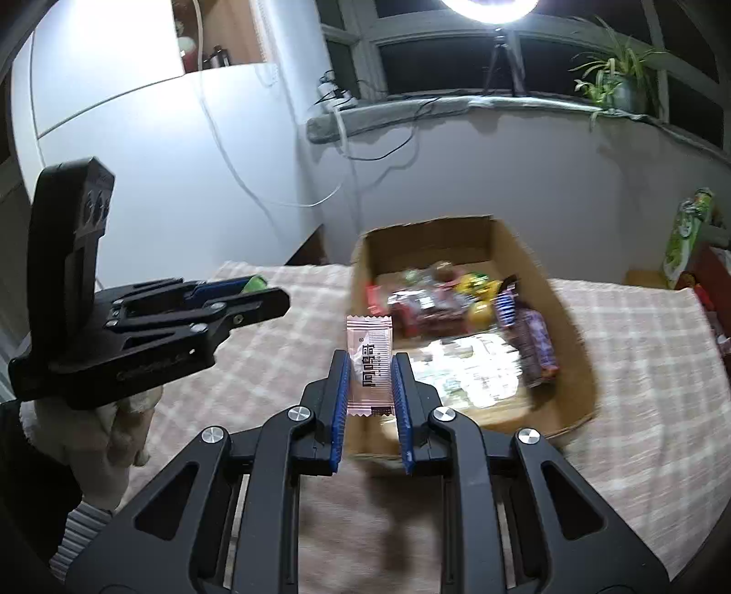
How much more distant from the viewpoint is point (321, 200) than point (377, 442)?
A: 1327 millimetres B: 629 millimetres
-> B
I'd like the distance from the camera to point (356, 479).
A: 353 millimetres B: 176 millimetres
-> B
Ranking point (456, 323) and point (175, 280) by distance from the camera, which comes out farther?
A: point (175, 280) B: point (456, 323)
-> B
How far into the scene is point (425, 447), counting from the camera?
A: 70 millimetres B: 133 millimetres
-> A
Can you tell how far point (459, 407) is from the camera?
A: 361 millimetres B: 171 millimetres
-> B
